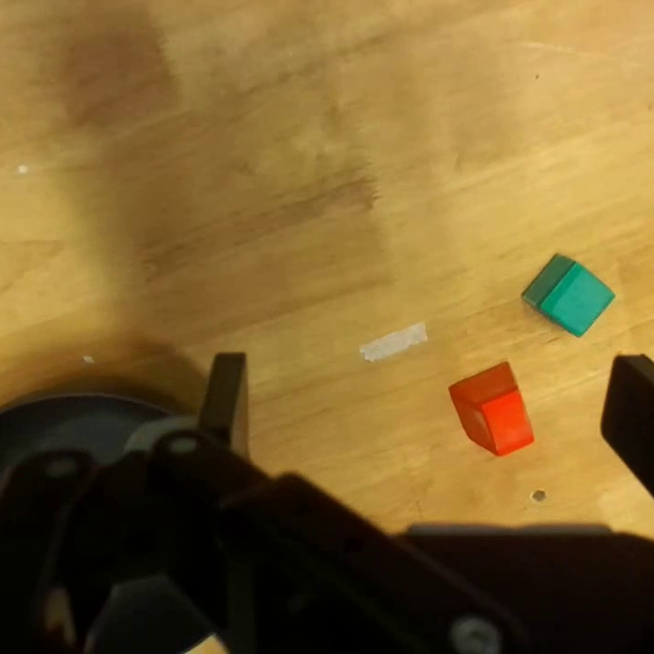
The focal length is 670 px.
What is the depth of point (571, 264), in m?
0.378
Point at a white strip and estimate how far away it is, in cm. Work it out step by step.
Position in the image: (393, 342)
Edge pixels: (361, 356), (426, 331)
Span in pixels = √((426 - 361)² + (356 - 331)²) = 70 px
Real span ≈ 4.0 cm
Depth = focal length · real span / span in pixels = 670 · 4.0 / 70 = 38.3 cm
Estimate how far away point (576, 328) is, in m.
0.386
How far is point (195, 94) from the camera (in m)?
0.337
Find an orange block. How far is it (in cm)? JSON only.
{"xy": [493, 410], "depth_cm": 38.3}
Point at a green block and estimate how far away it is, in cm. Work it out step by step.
Position in the image: (570, 295)
Edge pixels: (540, 272), (597, 318)
Span in pixels = √((597 - 540)² + (318 - 272)²) = 73 px
Real span ≈ 4.3 cm
Depth = focal length · real span / span in pixels = 670 · 4.3 / 73 = 39.5 cm
